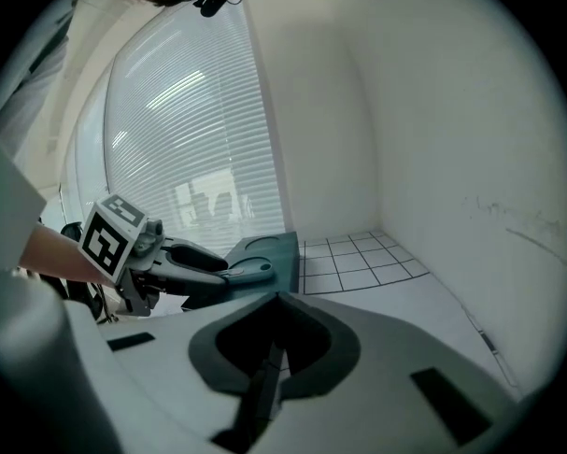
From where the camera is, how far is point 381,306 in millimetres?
167

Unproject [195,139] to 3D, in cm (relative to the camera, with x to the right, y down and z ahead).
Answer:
(-30.5, -30.5, 39.6)

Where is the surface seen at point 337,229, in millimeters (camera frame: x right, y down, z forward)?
(163, 7, 411)

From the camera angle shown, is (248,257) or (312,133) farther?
(312,133)

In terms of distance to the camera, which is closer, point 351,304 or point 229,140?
point 351,304

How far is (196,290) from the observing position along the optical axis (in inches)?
5.92

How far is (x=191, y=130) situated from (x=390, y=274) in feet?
2.281

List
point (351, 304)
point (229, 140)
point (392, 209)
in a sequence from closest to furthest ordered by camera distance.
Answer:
point (351, 304) < point (392, 209) < point (229, 140)

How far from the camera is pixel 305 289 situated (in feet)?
0.788

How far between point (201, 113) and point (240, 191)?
32.2cm

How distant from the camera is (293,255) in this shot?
0.797ft

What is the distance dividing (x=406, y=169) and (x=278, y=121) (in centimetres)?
34.0

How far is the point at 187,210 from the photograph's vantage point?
0.481 metres

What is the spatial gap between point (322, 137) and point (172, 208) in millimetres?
607

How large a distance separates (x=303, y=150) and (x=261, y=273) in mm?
333

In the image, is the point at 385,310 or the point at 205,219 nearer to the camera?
the point at 385,310

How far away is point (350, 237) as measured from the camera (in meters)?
0.387

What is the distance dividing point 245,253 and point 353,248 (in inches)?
10.19

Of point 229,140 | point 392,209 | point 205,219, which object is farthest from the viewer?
point 205,219

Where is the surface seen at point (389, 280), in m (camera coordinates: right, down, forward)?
(0.185, 0.094, 0.207)

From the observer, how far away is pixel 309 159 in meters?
0.363

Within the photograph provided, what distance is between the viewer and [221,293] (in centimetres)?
17.0

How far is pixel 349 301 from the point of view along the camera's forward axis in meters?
0.196
